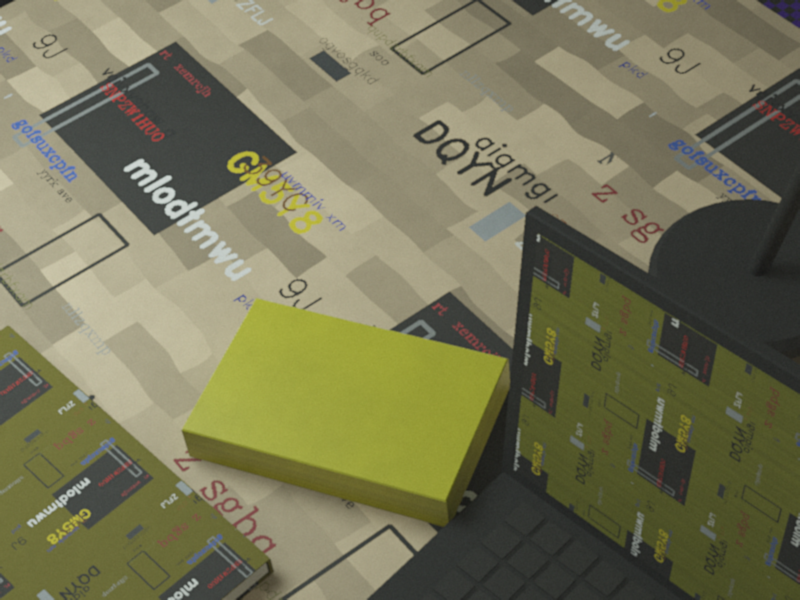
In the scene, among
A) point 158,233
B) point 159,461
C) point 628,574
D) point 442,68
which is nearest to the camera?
point 628,574

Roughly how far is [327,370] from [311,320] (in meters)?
0.040

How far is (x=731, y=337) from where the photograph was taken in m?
0.769

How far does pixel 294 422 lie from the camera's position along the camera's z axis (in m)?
0.974

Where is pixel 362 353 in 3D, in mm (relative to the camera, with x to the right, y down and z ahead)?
(-22, 31, 1003)

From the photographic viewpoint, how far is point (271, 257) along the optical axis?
43.20 inches

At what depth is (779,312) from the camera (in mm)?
1007

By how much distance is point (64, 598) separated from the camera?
92.6cm

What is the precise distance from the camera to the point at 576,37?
1211mm

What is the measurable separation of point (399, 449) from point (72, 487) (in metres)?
0.189

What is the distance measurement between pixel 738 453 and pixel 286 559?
0.898 ft

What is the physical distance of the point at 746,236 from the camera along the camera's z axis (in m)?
1.049

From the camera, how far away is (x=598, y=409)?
865 mm

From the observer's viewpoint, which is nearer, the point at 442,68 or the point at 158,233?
the point at 158,233

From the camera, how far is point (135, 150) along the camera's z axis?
117.5cm

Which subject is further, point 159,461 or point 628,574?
point 159,461

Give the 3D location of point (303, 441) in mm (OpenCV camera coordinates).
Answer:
(-54, 80, 964)

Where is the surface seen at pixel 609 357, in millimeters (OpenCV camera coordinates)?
(103, 28, 838)

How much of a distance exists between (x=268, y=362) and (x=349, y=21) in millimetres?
341

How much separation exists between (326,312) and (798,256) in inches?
11.43

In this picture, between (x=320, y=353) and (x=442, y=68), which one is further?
(x=442, y=68)

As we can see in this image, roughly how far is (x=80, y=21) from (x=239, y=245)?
0.897ft

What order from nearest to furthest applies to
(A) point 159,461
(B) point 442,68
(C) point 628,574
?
1. (C) point 628,574
2. (A) point 159,461
3. (B) point 442,68
